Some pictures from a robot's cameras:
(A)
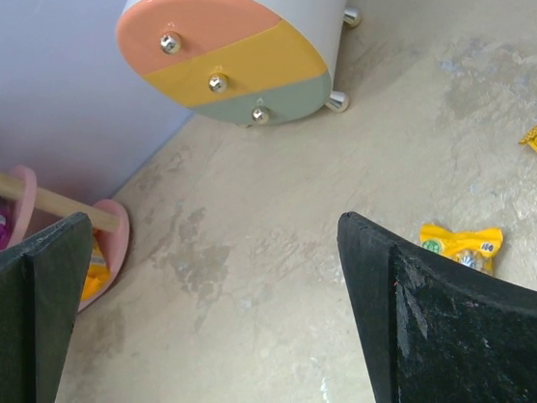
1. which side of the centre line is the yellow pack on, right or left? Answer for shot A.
right
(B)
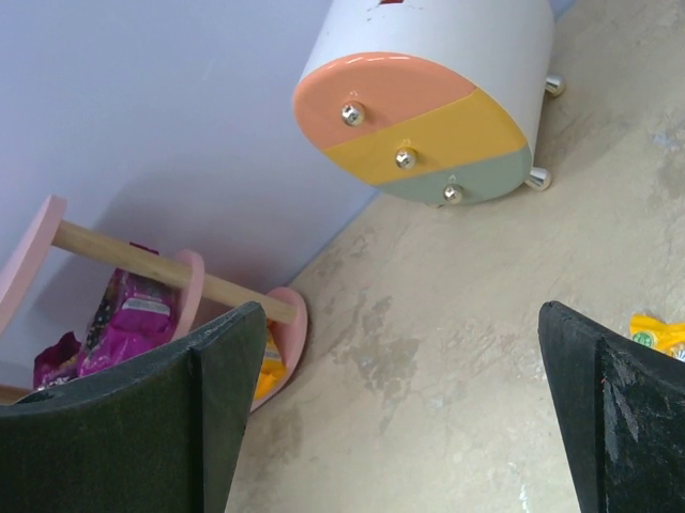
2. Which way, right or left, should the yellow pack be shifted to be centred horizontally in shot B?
left
